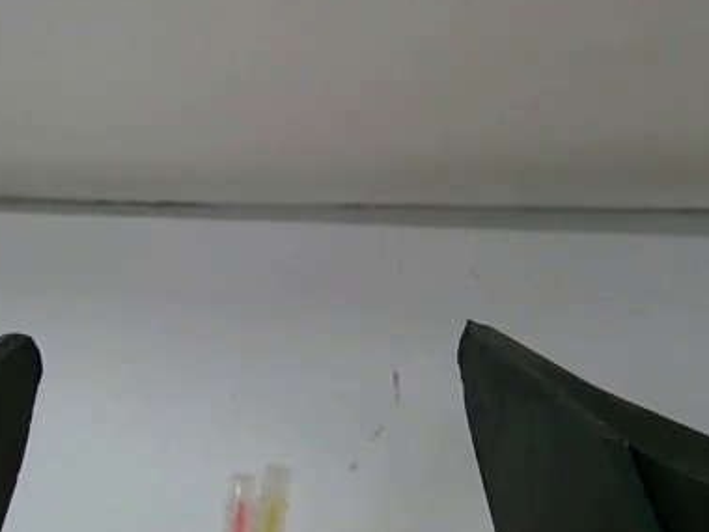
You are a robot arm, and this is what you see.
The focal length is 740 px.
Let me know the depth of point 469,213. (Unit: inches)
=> 18.9 in
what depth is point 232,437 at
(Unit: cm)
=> 40.8 cm
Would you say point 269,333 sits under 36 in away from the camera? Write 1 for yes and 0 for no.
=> 1
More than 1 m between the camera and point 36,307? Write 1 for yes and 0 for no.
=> 0
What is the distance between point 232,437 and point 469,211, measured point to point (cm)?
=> 20.5 cm
